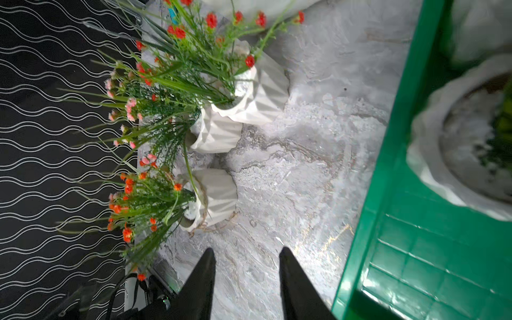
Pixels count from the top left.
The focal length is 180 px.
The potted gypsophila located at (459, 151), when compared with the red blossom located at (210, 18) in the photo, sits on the right.
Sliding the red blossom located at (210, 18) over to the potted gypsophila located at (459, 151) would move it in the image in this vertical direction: down.
